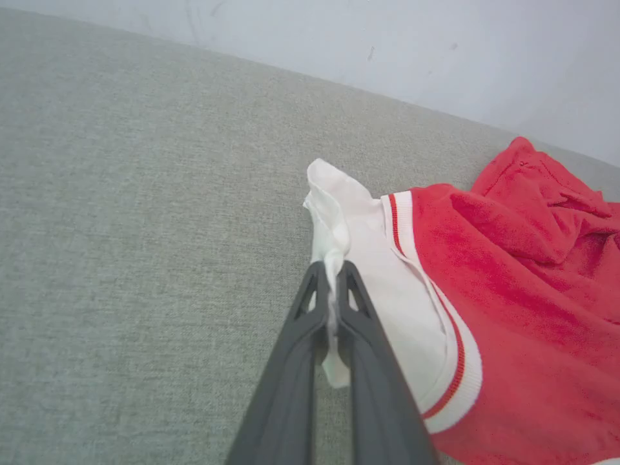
Estimate the distance from the camera to the spot at (x=80, y=168). Use mm. Leave out the unit.
192
Estimate the camera's range to the spot at (x=433, y=261). Use mm. Leave out the unit.
187
Which is nearer to the camera, would you say: the spot at (x=566, y=102) or the spot at (x=263, y=229)?
spot at (x=263, y=229)
Tell me which of the spot at (x=37, y=341) and the spot at (x=387, y=79) is more distant from the lens.
spot at (x=387, y=79)
